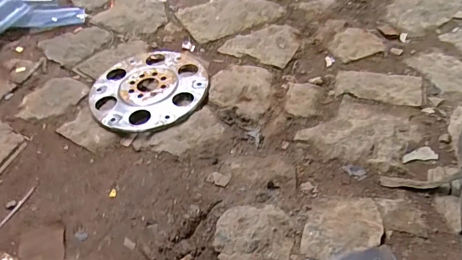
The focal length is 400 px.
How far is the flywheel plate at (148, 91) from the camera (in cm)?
92.3
